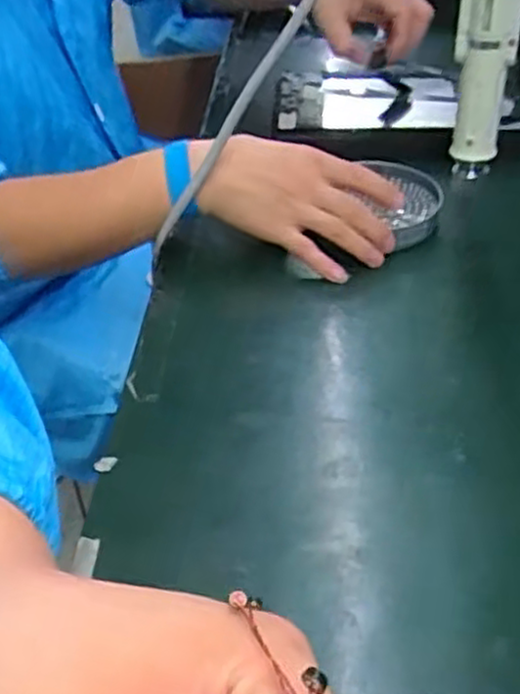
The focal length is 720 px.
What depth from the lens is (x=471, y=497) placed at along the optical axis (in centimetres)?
41.1

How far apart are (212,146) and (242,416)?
23.8 cm

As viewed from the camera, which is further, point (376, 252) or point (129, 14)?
point (129, 14)

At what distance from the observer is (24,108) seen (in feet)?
2.166

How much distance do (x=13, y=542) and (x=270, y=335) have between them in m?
0.344

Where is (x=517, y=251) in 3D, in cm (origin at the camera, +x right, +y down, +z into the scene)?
(22.3, -8.2, 64.4)

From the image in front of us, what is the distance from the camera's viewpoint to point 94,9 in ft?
2.580

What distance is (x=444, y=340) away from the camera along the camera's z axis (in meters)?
0.545

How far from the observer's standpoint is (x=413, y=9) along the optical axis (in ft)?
2.431

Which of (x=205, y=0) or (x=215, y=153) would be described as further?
(x=205, y=0)

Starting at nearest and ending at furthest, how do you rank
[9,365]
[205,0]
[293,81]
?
[9,365]
[293,81]
[205,0]

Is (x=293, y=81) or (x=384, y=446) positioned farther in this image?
(x=293, y=81)

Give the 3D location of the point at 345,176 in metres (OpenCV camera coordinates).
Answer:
(0.069, -0.137, 0.599)

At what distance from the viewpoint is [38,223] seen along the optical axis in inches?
22.81

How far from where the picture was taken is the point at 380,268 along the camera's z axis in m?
0.605

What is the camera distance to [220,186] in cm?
59.0

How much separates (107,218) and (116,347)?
0.753ft

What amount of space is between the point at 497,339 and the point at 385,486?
0.612 ft

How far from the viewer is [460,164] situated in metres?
0.613

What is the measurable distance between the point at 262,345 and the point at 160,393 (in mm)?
86

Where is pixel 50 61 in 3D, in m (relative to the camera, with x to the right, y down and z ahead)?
(-0.198, -0.268, 0.697)

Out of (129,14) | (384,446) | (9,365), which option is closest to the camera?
(9,365)

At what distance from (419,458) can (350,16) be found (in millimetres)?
539
